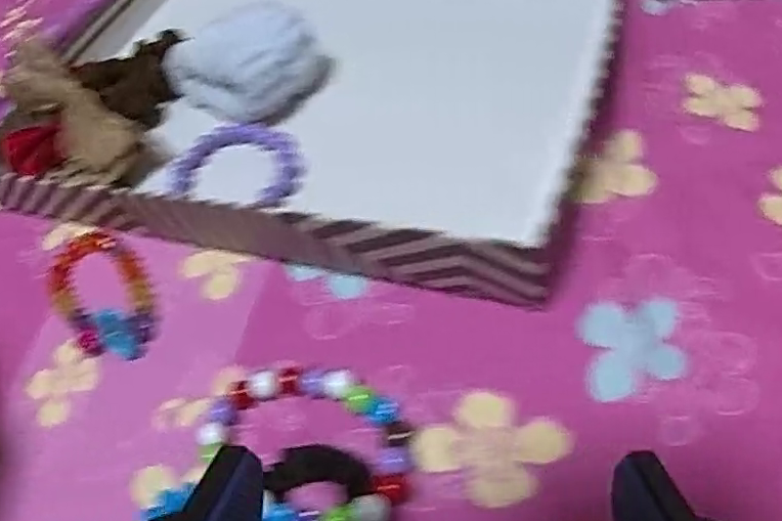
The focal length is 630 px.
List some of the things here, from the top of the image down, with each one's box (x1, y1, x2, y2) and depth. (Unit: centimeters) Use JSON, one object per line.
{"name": "brown hair scrunchie", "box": [72, 30, 184, 129], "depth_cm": 30.3}
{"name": "purple beaded bracelet", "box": [169, 123, 302, 208], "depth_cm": 28.0}
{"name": "colorful beaded bracelet", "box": [48, 230, 157, 360], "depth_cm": 22.9}
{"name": "colorful beaded bracelet", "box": [198, 364, 414, 506], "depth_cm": 18.5}

